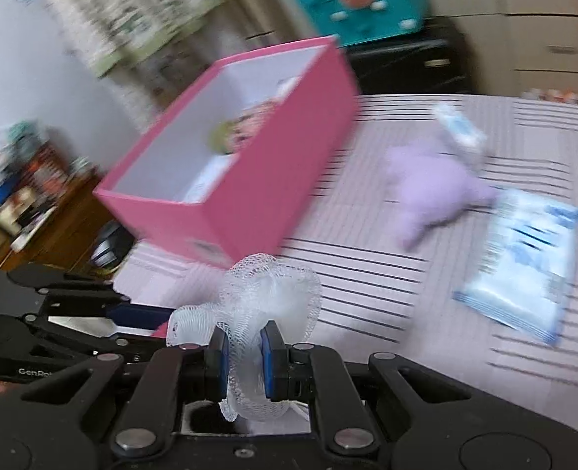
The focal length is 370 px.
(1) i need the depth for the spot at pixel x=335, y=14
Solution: About 83.8 cm.
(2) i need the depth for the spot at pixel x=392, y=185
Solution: About 34.3 cm.
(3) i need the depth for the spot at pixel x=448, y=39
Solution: About 76.4 cm.
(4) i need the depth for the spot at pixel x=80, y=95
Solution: About 142.9 cm.
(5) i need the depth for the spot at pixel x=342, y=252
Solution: About 31.6 cm.
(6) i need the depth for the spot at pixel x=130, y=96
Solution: About 113.1 cm.
